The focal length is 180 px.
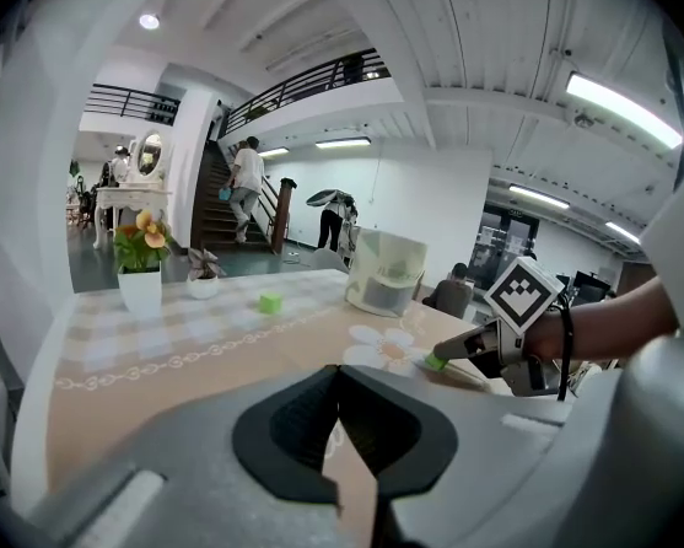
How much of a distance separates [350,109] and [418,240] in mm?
2296

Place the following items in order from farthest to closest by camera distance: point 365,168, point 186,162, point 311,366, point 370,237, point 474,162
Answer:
point 365,168
point 474,162
point 186,162
point 370,237
point 311,366

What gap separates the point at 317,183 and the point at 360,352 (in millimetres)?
4158

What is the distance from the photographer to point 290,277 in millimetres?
539

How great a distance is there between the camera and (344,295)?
49.2cm

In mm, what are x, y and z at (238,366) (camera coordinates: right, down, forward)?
(-119, 108, 183)

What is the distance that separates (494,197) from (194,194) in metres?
5.632

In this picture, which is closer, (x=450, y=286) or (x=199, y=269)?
(x=199, y=269)

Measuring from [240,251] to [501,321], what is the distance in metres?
3.072

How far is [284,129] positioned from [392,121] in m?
2.072

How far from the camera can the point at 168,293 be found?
27.2cm

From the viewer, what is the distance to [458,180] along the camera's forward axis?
8.477 feet

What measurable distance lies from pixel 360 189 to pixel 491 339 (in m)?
3.642

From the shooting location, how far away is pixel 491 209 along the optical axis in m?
3.745

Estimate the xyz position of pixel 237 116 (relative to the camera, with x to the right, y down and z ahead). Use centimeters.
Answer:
(-282.4, -437.8, 372.5)

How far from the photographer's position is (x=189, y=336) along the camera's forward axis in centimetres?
19.9

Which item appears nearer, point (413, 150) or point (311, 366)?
point (311, 366)

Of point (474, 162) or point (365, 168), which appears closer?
point (474, 162)

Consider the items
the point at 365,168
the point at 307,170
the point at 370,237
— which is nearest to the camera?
the point at 370,237

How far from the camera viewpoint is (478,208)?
2.521 metres

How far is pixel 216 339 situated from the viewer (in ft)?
0.696

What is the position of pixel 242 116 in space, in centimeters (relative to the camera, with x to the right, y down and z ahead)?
(-257.4, -418.9, 360.6)

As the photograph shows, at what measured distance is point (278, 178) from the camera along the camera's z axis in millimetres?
4304
